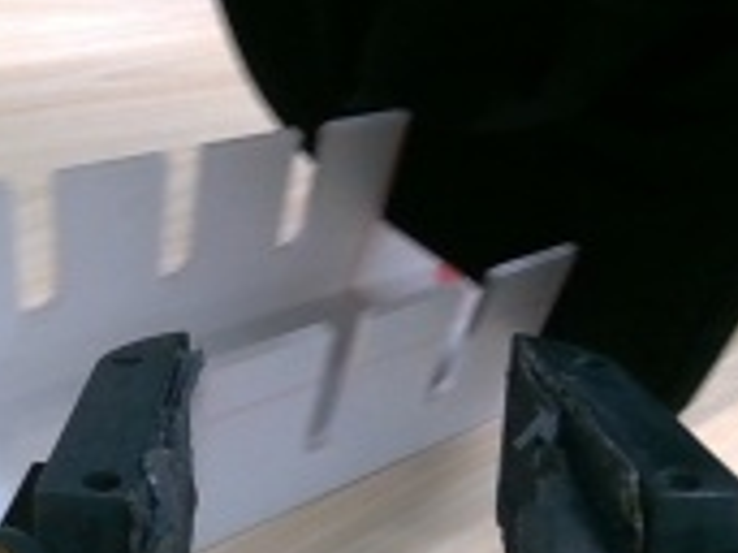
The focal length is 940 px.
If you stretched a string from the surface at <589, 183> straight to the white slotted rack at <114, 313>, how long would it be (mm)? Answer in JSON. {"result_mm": 120}
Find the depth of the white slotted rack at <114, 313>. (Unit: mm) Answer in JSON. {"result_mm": 236}
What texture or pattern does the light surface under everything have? It has a pale wood-grain pattern.
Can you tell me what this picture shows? Two dark gripper fingers are near a pale slotted rack on a light wood-look surface, with a large black object behind it.
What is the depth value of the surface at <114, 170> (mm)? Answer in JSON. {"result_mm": 210}
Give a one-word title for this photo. Gripper
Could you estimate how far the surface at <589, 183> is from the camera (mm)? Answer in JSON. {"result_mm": 228}
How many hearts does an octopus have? Three hearts
